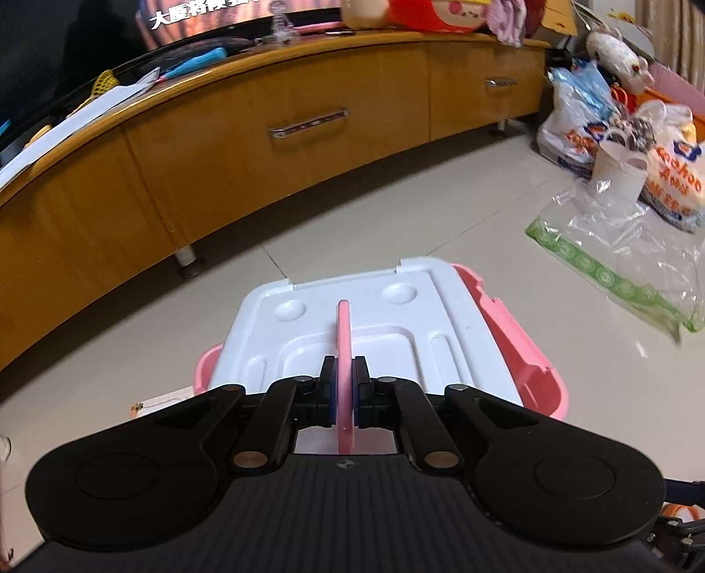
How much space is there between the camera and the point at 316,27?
59.7 cm

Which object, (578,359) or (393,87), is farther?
(393,87)

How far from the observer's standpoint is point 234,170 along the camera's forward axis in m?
0.442

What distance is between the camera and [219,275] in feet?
1.900

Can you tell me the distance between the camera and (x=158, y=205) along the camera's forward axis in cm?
40.1

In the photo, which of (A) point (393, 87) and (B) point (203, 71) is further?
(A) point (393, 87)

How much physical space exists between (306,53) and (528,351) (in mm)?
460

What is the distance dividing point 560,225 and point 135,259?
77.2 centimetres

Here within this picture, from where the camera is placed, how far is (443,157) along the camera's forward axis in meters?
0.811

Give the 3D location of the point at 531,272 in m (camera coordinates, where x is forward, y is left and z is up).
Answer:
(0.505, -0.325, 0.025)

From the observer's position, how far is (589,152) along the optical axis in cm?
65.3

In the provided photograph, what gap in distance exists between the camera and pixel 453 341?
16.4cm

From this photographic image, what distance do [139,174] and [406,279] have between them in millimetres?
380

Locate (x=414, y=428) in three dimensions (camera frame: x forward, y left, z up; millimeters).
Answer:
(72, -17, -34)

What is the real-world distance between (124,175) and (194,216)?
131mm

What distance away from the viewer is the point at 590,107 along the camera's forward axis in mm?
606

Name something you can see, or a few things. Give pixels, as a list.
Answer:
- white lid (357,317)

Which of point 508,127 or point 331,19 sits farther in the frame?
point 508,127
